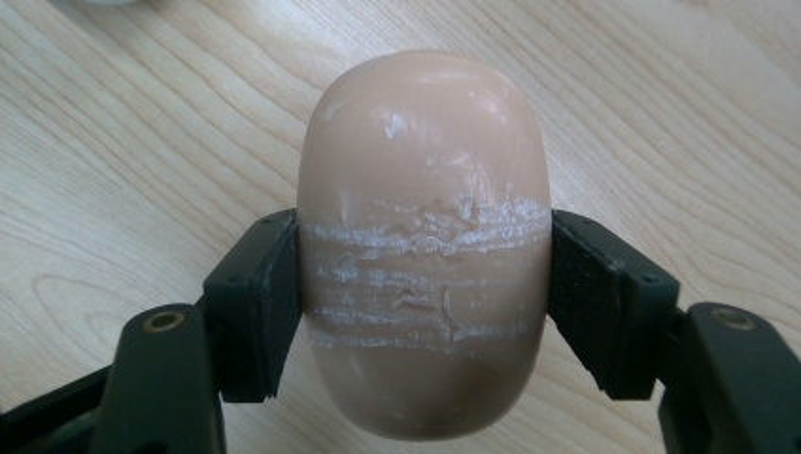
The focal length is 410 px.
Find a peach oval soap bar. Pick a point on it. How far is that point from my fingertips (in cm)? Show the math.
Where the fingertips would meet: at (432, 250), depth ≈ 11.2 cm
Peach oval soap bar: at (424, 203), depth ≈ 7.1 cm
Ahead = object depth - fingertip depth = 7.1 - 11.2 = -4.1 cm
Right of the fingertips ≈ -0.5 cm
Down from the fingertips ≈ -1.1 cm
Total distance = √(ahead² + right² + down²) = √((-4.1)² + (-0.5)² + (-1.1)²) = 4.3 cm
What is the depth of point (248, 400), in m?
0.070
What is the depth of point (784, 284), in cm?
16.3
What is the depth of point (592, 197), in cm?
15.4
